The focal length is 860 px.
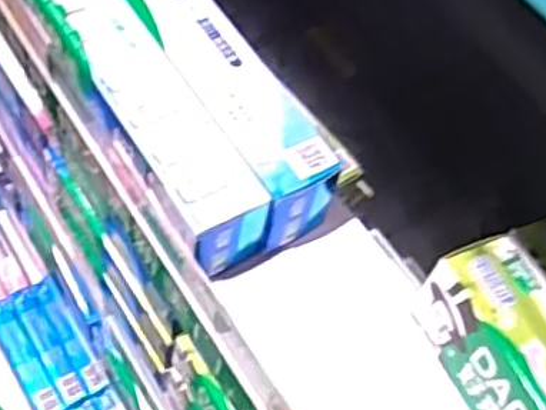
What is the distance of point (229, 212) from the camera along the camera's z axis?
1.366 ft

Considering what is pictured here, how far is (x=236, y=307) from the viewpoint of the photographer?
0.46 meters

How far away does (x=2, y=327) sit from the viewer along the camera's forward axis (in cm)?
119.9

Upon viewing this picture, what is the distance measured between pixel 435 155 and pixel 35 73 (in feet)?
1.73

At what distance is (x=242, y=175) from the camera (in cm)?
42.6

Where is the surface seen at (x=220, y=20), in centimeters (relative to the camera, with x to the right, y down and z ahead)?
(-2.9, -10.3, 47.4)

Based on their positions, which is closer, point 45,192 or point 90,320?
point 45,192

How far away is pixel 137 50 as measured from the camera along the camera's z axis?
1.513ft

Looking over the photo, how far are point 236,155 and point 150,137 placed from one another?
45 millimetres

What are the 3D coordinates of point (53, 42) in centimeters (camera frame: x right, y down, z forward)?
(-12.6, -9.4, 48.1)

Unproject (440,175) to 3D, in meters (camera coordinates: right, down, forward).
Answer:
(0.181, -0.033, 0.947)

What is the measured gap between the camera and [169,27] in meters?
0.47

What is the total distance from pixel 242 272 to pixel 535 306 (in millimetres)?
147

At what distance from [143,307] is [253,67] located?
0.25 meters

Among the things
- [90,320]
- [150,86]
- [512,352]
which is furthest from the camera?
[90,320]

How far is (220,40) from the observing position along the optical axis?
0.47 meters

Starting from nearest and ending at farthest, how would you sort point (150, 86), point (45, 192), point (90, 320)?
point (150, 86) < point (45, 192) < point (90, 320)

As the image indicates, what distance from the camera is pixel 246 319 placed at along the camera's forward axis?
46.4cm

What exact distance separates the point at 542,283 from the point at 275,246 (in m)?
0.13

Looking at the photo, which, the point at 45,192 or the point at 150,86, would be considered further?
the point at 45,192

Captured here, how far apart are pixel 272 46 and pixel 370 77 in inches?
15.73

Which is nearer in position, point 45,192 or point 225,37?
point 225,37

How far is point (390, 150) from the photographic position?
3.081ft
